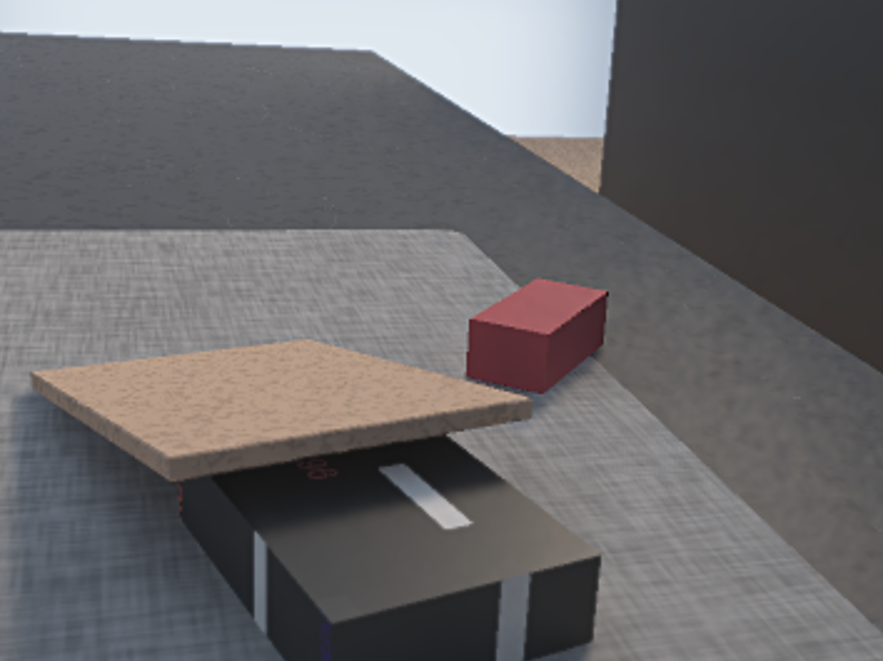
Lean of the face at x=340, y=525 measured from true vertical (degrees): 90°
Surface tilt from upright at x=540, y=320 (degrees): 89°
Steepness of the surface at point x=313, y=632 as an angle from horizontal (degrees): 90°
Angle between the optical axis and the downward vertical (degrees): 71°
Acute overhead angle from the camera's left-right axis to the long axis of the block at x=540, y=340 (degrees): 63°
